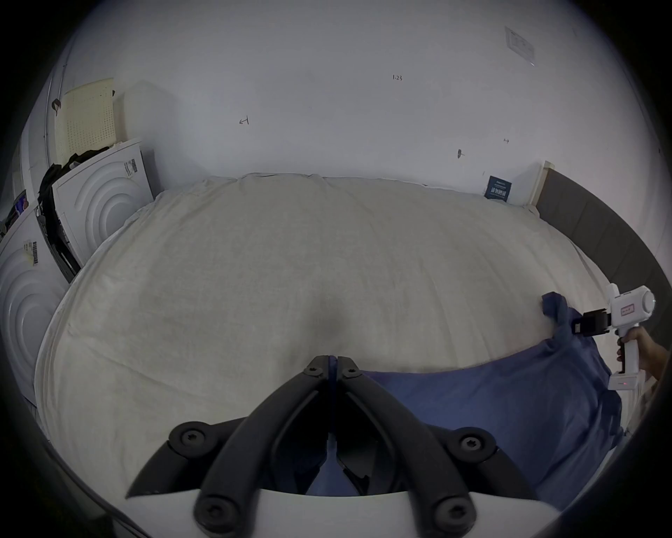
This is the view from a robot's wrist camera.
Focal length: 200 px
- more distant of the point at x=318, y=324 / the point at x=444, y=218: The point at x=444, y=218
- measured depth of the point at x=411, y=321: 24.7 centimetres
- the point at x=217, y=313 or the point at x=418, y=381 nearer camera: The point at x=418, y=381
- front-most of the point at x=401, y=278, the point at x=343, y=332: The point at x=343, y=332
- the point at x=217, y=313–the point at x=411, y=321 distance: 26.5 centimetres
